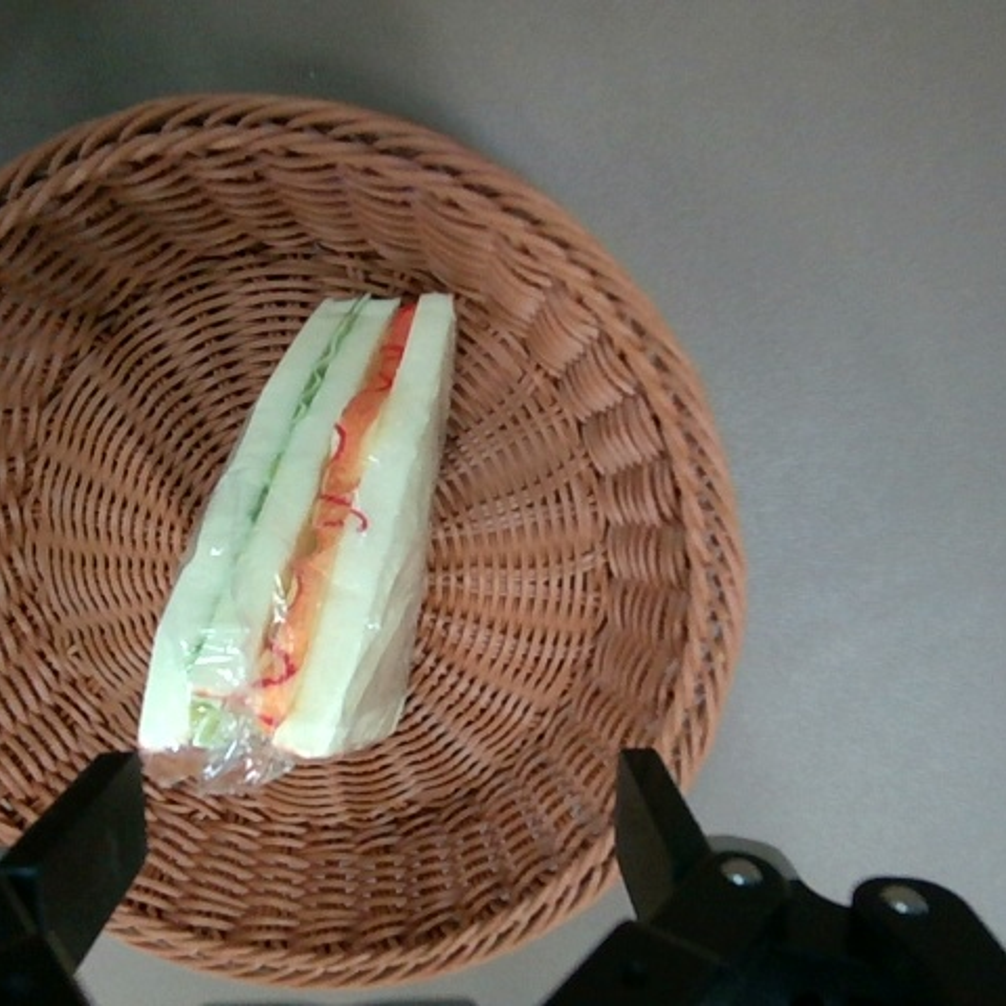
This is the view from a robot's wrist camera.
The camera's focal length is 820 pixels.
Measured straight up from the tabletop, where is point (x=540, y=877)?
0.046 m.

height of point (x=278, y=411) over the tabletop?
0.064 m.

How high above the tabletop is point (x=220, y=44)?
0.000 m.

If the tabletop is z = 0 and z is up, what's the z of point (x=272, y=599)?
0.112 m.

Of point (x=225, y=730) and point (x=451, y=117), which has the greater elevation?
Point (x=225, y=730).

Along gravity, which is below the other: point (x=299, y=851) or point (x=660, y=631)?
Point (x=299, y=851).

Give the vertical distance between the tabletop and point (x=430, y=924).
0.046 m.

